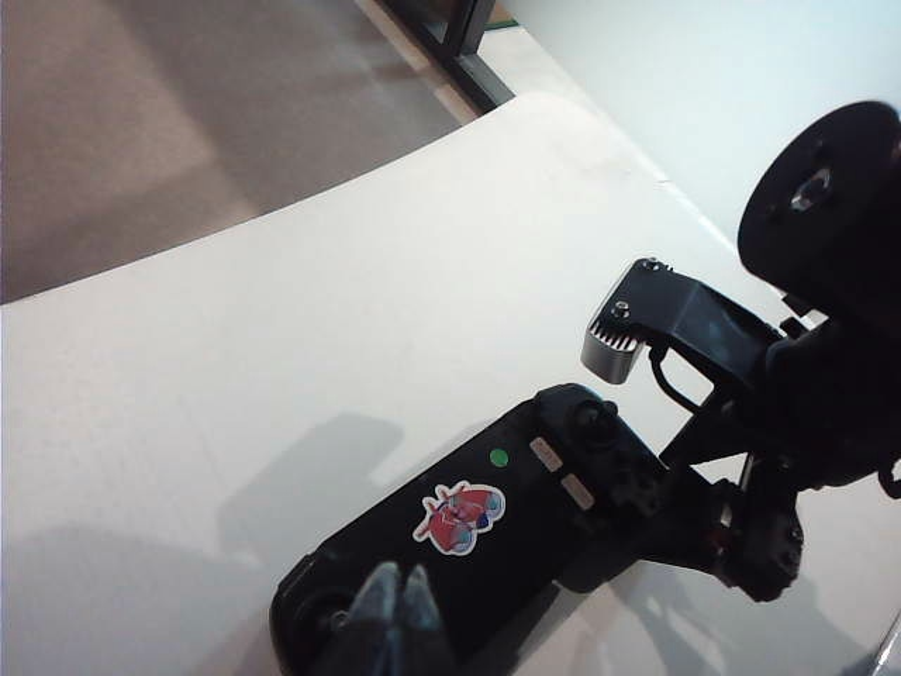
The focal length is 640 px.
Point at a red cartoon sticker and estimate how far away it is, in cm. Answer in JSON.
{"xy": [465, 510], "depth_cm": 31.8}
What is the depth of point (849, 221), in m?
0.182
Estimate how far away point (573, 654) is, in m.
0.324
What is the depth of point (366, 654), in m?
0.079
